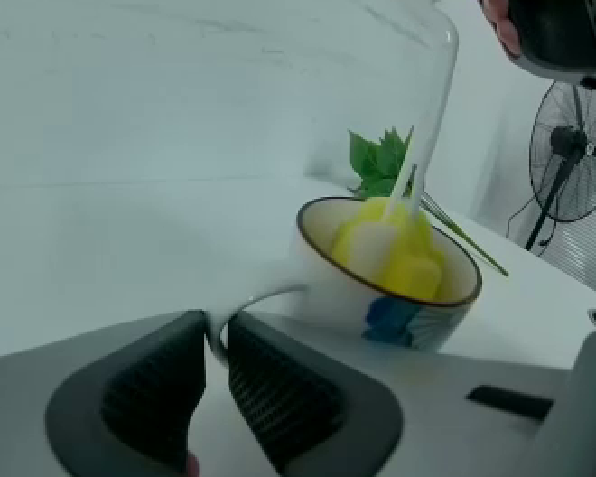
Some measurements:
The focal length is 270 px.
Input: What distance separates the spot at pixel column 214, row 226 from the camera? Reply in plain English.
Output: About 29.7 cm from the camera.
Input: Where along the depth axis is the spot at pixel column 120, row 33, counting from the camera? Reply in plain English.
Output: I'd say 19.1 cm.
Input: how far away is the spot at pixel column 237, row 120 from the camera in this shot
Reply in plain English.
Output: I'd estimate 34.4 cm.
Input: Do you think the spot at pixel column 22, row 322 or the spot at pixel column 318, row 6 is closer to the camera? Reply in plain English.
Output: The spot at pixel column 22, row 322.
Input: depth from camera for the spot at pixel column 407, row 58
Reply in plain English.
Output: Approximately 52.0 cm.
Input: Distance from the spot at pixel column 407, row 58 to the spot at pixel column 318, row 6? Reply in plain English.
Output: They're about 28.4 cm apart.
Input: How far would I have to move to get from the spot at pixel column 237, row 120 to the spot at pixel column 22, row 322 in a straight line? Reply in plain English.
Output: Looks like 33.3 cm.
